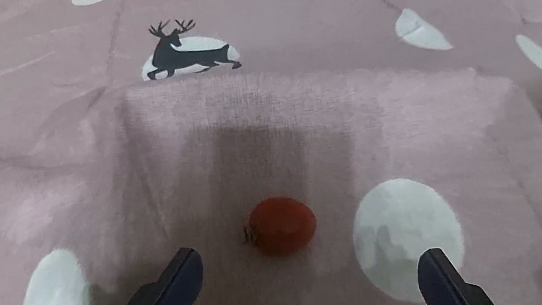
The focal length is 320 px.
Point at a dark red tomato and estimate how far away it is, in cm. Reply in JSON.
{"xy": [282, 226], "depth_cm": 13.8}
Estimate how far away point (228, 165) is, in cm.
16.2
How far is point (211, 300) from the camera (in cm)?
13.1
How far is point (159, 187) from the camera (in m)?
0.142
